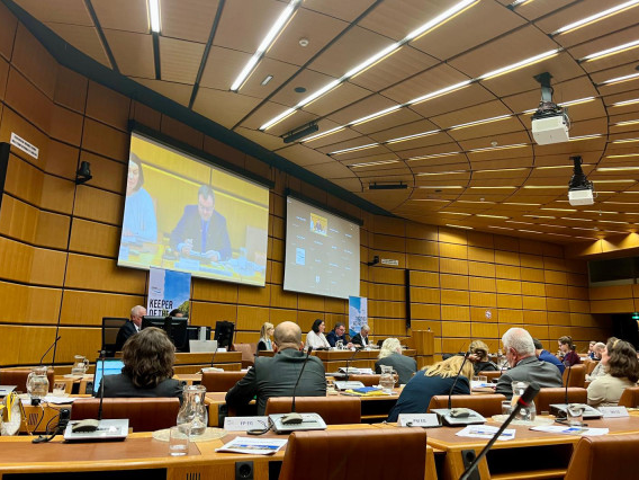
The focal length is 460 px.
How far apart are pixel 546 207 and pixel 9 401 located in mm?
12987

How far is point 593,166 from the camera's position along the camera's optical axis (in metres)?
9.22

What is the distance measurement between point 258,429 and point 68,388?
2350 millimetres

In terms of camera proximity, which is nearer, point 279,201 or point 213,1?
point 213,1

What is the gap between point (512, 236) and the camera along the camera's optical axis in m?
16.6

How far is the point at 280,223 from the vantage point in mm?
10300

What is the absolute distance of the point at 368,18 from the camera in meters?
5.19

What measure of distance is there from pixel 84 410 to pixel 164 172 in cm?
642

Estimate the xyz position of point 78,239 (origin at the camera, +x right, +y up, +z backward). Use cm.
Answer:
(-342, 1, -669)

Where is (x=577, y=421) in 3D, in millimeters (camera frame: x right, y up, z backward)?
(1184, -833, -2098)

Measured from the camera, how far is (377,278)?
13420 millimetres

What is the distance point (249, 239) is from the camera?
9.25 m

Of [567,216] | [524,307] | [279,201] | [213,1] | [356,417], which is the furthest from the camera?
[524,307]

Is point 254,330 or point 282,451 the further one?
point 254,330

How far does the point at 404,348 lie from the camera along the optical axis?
35.5ft

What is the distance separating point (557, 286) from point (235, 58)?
15605 mm

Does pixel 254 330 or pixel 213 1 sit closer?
pixel 213 1

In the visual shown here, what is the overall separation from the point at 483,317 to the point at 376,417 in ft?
41.4

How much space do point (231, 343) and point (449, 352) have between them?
9355 millimetres

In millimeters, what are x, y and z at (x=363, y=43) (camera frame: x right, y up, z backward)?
(545, 2398, -5659)

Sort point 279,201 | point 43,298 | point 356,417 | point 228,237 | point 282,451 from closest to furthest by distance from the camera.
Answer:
1. point 282,451
2. point 356,417
3. point 43,298
4. point 228,237
5. point 279,201

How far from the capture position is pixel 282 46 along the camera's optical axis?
5.82 m

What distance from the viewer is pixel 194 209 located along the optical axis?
324 inches
